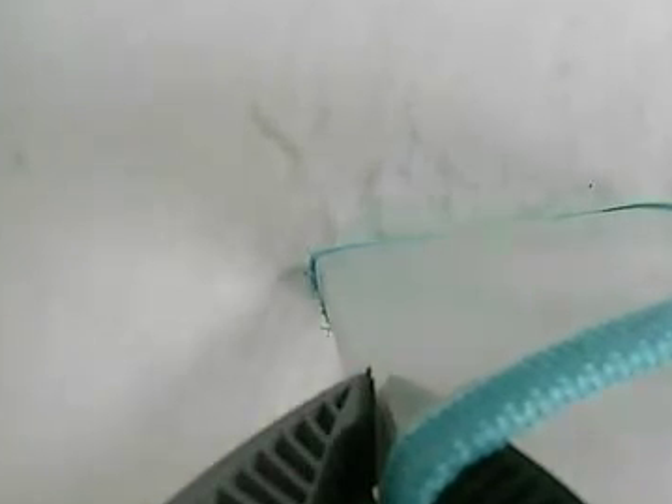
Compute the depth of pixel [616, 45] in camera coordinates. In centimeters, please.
Roughly 30.6 cm.

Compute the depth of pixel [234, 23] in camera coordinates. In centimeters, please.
Roughly 31.8 cm.

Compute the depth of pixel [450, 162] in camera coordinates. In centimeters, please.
Roughly 30.4 cm.

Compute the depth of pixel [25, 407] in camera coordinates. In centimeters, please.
Roughly 30.0 cm.

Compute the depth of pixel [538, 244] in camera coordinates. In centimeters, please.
Roughly 28.7 cm.

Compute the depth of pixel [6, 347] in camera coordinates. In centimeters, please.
Roughly 30.4 cm.

